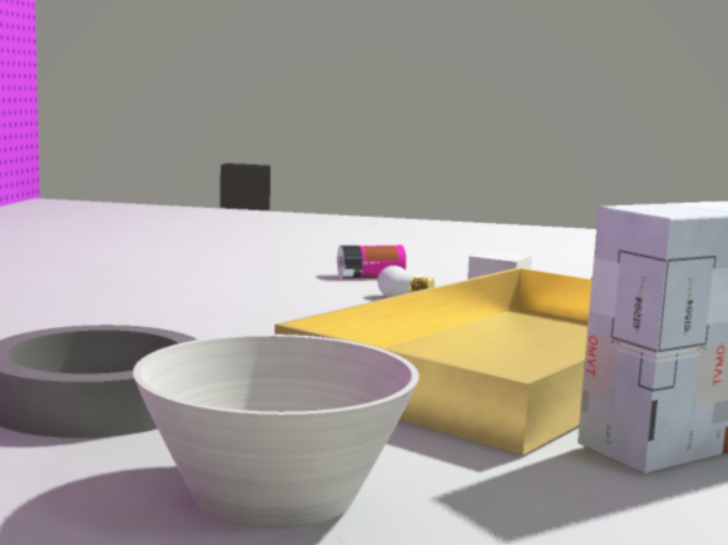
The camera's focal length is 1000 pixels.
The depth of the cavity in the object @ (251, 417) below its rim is 0.040 meters.
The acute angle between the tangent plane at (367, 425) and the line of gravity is 23°.
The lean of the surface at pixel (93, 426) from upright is 0°.
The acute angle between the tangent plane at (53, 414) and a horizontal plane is 90°.
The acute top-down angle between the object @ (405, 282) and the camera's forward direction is 66°.
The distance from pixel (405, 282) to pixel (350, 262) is 0.079 meters.
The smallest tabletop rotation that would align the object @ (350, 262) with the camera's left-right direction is 16°.
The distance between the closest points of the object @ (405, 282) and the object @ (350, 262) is 0.051 meters.
